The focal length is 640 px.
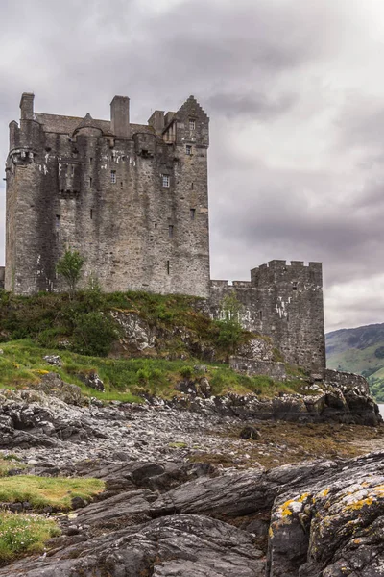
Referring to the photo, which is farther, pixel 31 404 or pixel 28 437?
pixel 31 404

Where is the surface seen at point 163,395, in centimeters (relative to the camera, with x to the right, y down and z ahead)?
(-173, 656, 3944)

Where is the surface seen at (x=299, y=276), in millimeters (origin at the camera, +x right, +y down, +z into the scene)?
(9591, -1075, 57688)

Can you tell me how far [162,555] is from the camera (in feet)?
31.9

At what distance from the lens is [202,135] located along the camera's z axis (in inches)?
2269

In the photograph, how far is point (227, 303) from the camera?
5388cm

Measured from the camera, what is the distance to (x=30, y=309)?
48.5 m

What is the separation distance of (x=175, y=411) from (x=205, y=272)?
20792 millimetres

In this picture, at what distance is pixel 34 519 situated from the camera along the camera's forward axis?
12516mm

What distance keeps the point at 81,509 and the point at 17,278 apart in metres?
38.7

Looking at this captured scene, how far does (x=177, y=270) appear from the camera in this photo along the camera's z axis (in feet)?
181

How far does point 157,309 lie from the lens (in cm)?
5097

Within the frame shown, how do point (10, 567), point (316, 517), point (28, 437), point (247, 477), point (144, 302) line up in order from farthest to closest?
point (144, 302), point (28, 437), point (247, 477), point (10, 567), point (316, 517)

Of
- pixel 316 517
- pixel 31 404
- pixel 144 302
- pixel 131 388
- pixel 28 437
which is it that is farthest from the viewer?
pixel 144 302

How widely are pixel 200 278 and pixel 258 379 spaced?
1339 cm

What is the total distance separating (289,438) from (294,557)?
79.4 feet

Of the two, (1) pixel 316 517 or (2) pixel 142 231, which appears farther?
(2) pixel 142 231

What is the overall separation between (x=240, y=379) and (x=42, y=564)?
1356 inches

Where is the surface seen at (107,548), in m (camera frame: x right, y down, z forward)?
(-1.32, 4.02, 9.97)

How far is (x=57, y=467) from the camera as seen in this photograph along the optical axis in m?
18.6

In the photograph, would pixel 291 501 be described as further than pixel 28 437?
No

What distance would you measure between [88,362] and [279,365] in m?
15.1

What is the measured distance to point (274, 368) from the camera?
47750 mm
